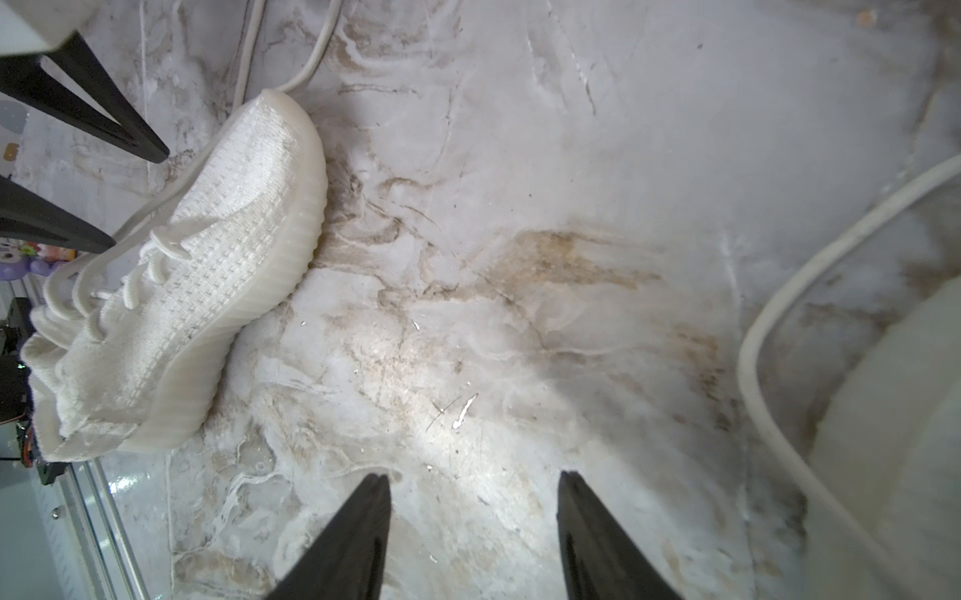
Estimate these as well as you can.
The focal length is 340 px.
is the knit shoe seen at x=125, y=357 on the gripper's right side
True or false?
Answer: False.
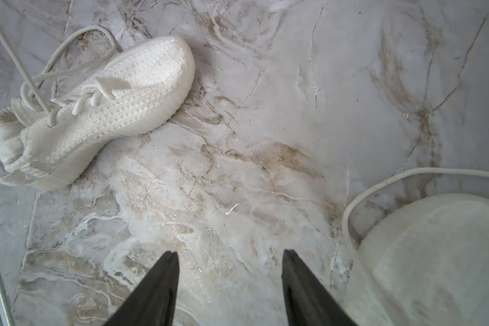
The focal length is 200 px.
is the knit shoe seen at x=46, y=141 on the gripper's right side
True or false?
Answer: False.
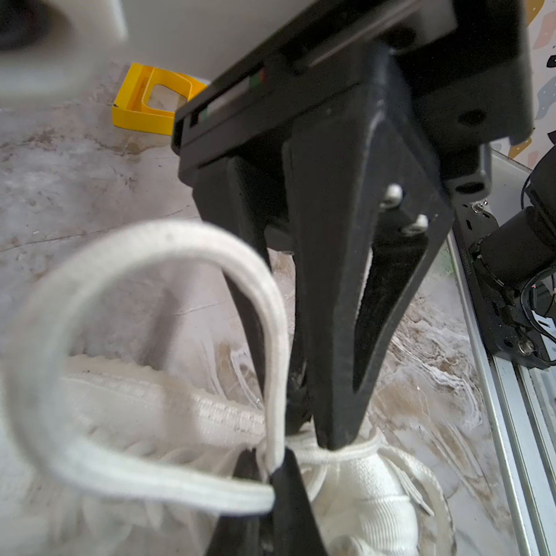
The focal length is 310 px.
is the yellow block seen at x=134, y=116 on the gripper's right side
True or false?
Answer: False.
